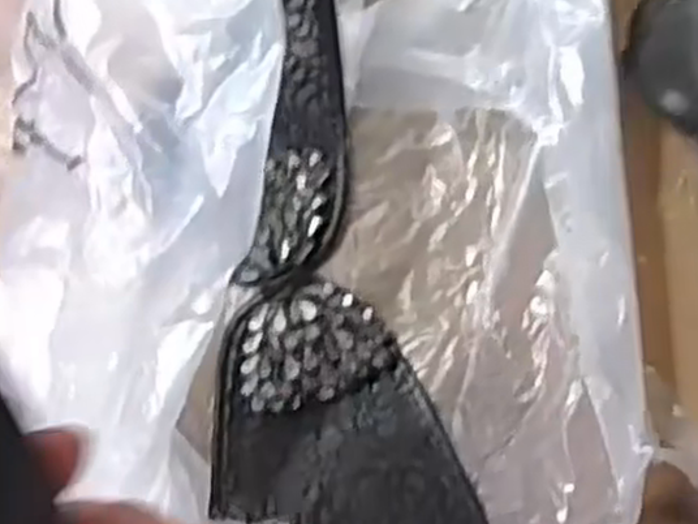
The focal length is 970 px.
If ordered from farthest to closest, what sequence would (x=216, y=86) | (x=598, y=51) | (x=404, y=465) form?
(x=404, y=465) > (x=598, y=51) > (x=216, y=86)

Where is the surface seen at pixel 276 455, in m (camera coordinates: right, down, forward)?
(-0.026, 0.071, 0.353)

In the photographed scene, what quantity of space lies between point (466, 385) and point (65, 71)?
0.575 ft

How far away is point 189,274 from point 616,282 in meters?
0.133

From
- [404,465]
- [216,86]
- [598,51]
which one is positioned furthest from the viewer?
[404,465]

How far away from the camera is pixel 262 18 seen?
0.271 meters

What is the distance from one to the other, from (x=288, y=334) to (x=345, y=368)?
2.4 centimetres

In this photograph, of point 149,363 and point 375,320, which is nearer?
point 149,363

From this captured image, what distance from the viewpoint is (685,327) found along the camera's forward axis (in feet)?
1.171

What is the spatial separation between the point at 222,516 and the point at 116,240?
0.113 m

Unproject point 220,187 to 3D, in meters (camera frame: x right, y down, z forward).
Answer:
(-0.035, -0.020, 0.266)

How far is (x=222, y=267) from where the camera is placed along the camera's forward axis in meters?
0.283

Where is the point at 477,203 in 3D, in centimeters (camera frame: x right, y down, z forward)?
(4.7, -2.1, 36.2)

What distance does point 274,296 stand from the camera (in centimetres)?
35.3

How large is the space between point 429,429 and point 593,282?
0.083m

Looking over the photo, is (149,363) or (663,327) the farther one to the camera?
(663,327)

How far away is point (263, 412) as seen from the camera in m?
0.358

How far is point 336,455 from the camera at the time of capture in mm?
352

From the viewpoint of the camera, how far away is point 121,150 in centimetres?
27.7

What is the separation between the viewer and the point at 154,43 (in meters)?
0.279

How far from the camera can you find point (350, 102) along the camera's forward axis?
35.6 cm

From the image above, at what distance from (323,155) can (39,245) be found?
11.0 cm
